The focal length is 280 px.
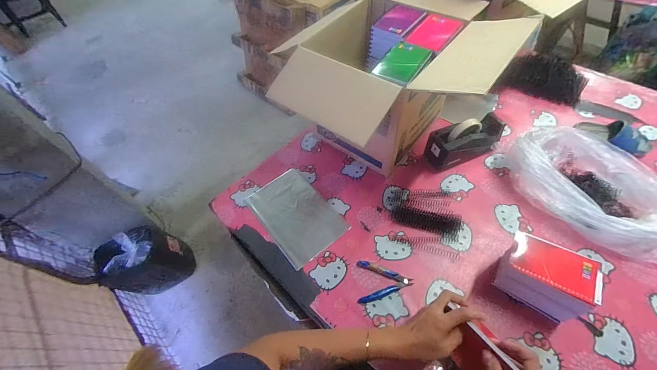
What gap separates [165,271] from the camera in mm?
1484

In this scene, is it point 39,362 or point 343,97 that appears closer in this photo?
point 343,97

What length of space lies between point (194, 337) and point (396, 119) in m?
1.532

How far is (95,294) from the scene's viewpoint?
1.141m

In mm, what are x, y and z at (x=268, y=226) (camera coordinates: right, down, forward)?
(-157, 109, 723)

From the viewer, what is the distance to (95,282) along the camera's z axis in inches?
48.65

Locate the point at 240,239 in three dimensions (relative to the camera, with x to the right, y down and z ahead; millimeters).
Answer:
(-229, 141, 721)

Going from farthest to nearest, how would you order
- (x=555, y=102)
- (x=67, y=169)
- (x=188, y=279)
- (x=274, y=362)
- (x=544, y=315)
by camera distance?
(x=188, y=279)
(x=67, y=169)
(x=555, y=102)
(x=544, y=315)
(x=274, y=362)

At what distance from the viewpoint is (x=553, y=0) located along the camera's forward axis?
75.2 centimetres

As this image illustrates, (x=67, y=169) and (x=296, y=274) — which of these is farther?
(x=67, y=169)

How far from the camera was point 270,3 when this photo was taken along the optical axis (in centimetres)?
209.3

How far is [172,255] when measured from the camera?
1483mm

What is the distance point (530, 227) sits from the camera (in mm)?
672

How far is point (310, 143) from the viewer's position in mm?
886

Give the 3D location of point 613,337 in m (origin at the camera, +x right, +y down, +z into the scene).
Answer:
(0.556, 0.297, 0.540)

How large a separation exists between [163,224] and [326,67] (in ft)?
5.291

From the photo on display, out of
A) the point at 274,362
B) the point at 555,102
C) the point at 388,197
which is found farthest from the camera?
the point at 555,102

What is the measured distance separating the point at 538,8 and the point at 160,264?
1.829m

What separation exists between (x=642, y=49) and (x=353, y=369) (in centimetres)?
238.0

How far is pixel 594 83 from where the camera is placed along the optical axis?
3.144 feet

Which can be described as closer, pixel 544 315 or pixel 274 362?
pixel 274 362

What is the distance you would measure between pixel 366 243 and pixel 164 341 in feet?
4.863

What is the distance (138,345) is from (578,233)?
1.591 metres
